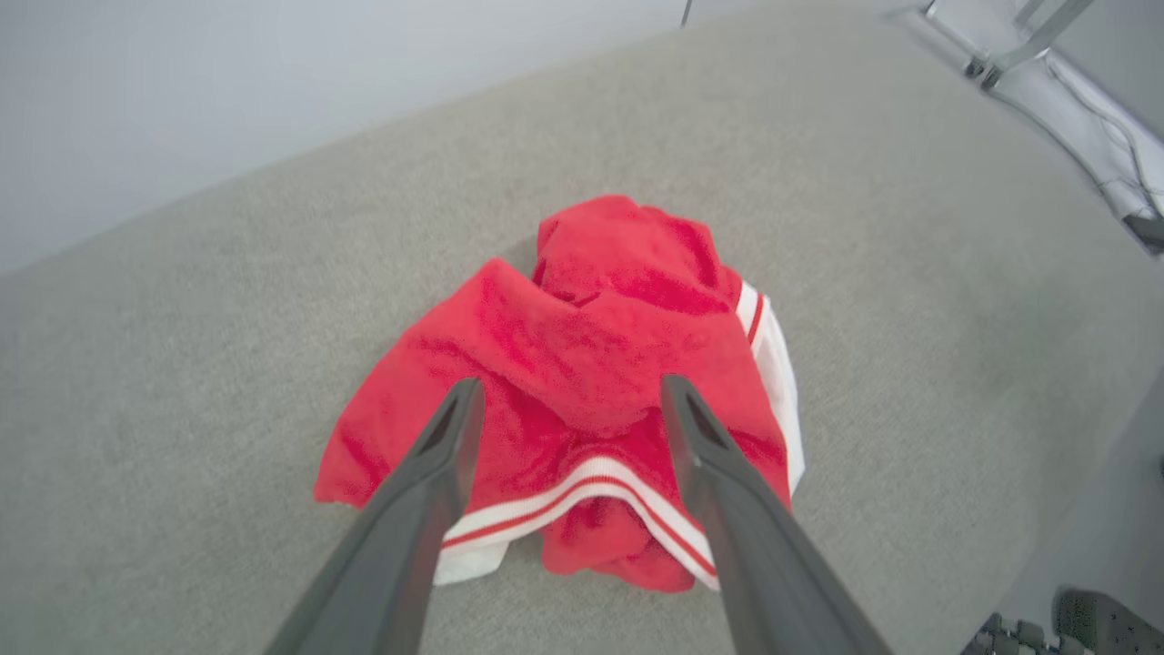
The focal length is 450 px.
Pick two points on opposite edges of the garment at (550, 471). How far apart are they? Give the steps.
Actual size: about 20.1 cm
Edges: (453, 581), (730, 269)
Apparent size = sqrt((730 - 453)^2 + (581 - 269)^2) = 417 px
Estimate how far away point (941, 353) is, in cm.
28.8
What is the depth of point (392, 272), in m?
0.27
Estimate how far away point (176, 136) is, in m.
0.35
